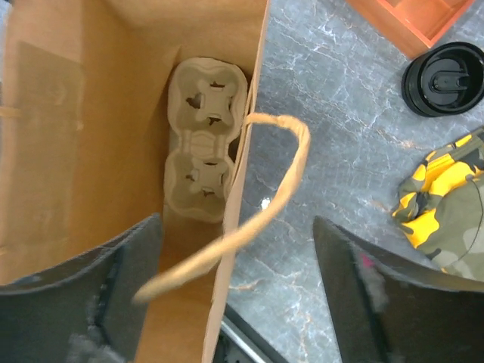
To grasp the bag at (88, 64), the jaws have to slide left.
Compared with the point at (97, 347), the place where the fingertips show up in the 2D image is higher.
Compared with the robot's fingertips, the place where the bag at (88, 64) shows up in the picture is higher.
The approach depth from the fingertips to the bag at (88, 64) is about 12 cm.
